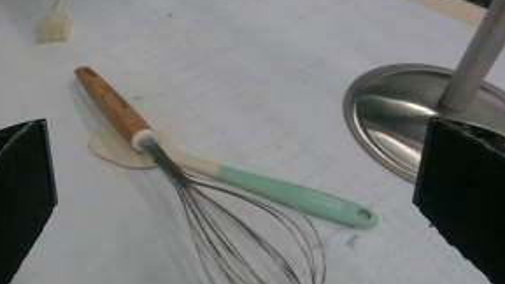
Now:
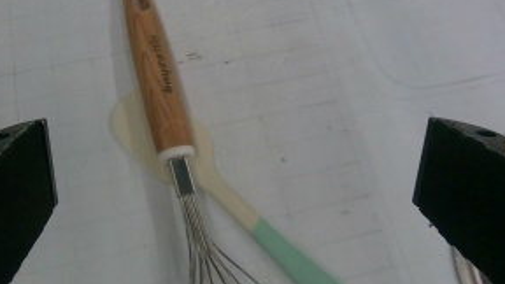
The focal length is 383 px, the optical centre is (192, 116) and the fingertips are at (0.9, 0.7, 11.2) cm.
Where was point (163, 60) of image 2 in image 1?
[117, 95]
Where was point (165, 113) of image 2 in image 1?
[128, 116]
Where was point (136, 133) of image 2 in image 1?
[110, 145]
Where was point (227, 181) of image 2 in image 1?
[189, 155]
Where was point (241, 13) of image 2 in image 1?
[161, 69]
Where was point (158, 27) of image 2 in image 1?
[107, 84]
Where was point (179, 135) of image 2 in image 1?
[143, 125]
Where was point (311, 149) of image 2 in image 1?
[239, 121]
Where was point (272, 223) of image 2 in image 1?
[233, 169]
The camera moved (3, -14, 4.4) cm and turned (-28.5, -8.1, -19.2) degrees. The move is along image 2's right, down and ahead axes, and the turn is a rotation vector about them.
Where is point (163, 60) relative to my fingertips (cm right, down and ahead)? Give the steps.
In image 1: (117, 95)
Lens distortion: small
With the camera's turn undone = (117, 95) rotated by (28.5, 8.1, 19.2) degrees = (212, -134)
Parallax in y = -134 - 60 = -194 px
Pixels from centre = -134 - 116 = -250 px
Depth = (focal length * move down - pixels from centre * move ahead) / parallax = (383 * (-14) - (-250) * 4.4) / (-194) = (-5362 - (-1100)) / (-194) = -4262 / (-194) = 22.0 cm
Right of the camera = (x - centre x) * depth / focal length = (163 - 192) * 22.0 / 383 = -1.7 cm
Down from the camera = (y - centre y) * depth / focal length = (60 - 116) * 22.0 / 383 = -3.2 cm
Offset = (right, down, depth) - fingertips = (-1.7, -3.2, 22.0) - (0.9, 0.7, 11.2) = (-2.6, -3.9, 10.8) cm
Between the fingers? no
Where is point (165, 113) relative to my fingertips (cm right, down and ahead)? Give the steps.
In image 1: (128, 116)
Lens distortion: small
With the camera's turn undone = (128, 116) rotated by (28.5, 8.1, 19.2) degrees = (217, -103)
Parallax in y = -103 - 113 = -216 px
Pixels from centre = -103 - 116 = -219 px
Depth = (focal length * move down - pixels from centre * move ahead) / parallax = (383 * (-14) - (-219) * 4.4) / (-216) = (-5362 - (-963.6)) / (-216) = -4398.4 / (-216) = 20.4 cm
Right of the camera = (x - centre x) * depth / focal length = (165 - 192) * 20.4 / 383 = -1.4 cm
Down from the camera = (y - centre y) * depth / focal length = (113 - 116) * 20.4 / 383 = -0.2 cm
Offset = (right, down, depth) - fingertips = (-1.4, -0.2, 20.4) - (0.9, 0.7, 11.2) = (-2.3, -0.9, 9.2) cm
Between the fingers? no
